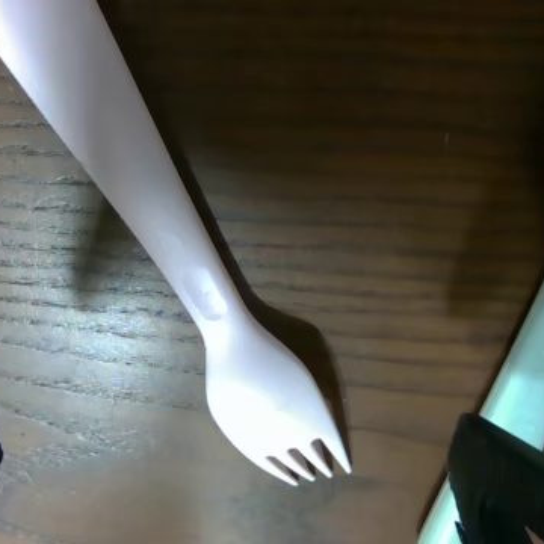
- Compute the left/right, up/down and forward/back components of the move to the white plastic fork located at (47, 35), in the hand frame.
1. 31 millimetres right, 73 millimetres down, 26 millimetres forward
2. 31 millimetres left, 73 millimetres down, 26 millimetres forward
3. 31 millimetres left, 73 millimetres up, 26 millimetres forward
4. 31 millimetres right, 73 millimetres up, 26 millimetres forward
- 3
